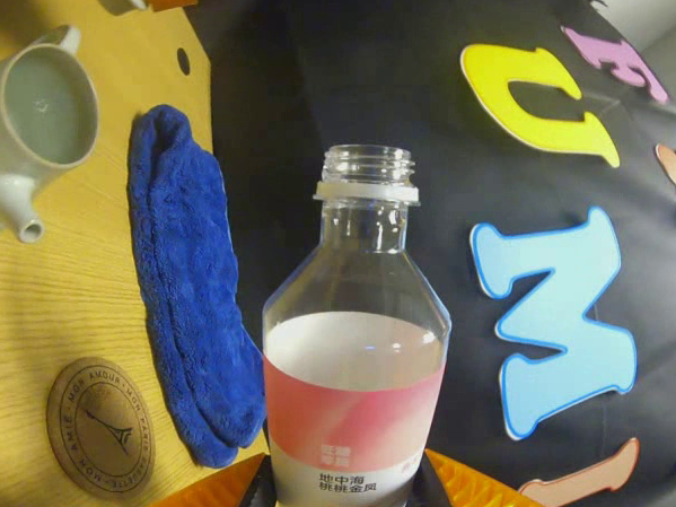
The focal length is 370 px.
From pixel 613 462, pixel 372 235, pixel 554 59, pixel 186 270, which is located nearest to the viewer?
pixel 372 235

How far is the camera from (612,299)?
46.4cm

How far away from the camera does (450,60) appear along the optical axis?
21.66 inches

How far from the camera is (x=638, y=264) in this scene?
0.48m

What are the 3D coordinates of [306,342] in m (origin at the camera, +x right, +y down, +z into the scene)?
(-0.008, 0.025, 0.087)

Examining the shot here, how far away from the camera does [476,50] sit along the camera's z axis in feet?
1.82

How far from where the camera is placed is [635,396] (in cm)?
43.2

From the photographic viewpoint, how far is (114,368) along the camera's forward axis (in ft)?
0.59

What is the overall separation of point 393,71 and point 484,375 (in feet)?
1.82

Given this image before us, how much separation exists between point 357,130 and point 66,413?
513 millimetres

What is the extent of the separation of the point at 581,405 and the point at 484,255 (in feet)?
1.04

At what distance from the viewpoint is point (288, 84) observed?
21.46 inches

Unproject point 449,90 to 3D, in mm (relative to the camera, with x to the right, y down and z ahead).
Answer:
(181, -312, 532)

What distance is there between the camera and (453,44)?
1.840 feet

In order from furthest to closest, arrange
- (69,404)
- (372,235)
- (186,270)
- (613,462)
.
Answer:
(613,462) → (186,270) → (69,404) → (372,235)

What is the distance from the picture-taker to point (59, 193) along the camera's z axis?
0.19 meters

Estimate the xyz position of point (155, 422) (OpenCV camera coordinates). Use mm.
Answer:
(-122, 122, 193)

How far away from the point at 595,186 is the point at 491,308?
327mm

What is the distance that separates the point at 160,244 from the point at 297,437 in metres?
0.23

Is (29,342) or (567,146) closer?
(29,342)

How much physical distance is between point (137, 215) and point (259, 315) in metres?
0.24

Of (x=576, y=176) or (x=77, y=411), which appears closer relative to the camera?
(x=77, y=411)
